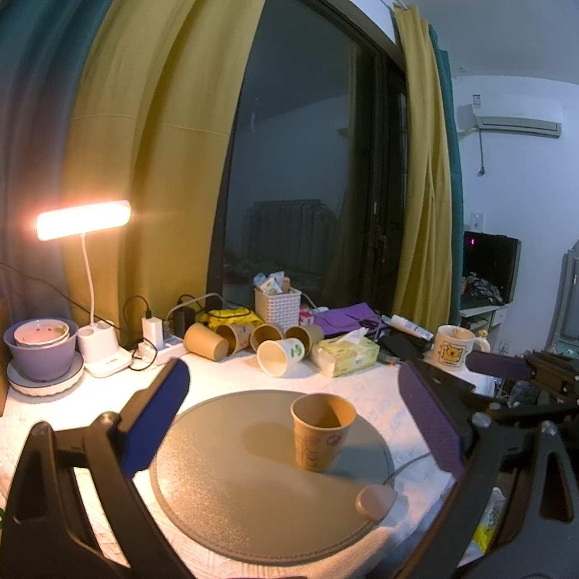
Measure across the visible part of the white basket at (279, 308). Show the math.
Real size ≈ 11.8 cm
Opposite edges: (255, 309), (299, 309)
Size in the image = 299 - 255 = 44 px
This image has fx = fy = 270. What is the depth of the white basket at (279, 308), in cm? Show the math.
Depth = focal length × real size / size in the image = 270 × 11.8 / 44 = 72.4 cm
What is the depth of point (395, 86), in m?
1.166
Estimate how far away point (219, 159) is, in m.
0.551
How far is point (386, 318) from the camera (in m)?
0.759
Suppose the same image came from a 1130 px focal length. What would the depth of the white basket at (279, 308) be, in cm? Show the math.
Depth = focal length × real size / size in the image = 1130 × 11.8 / 44 = 303.0 cm
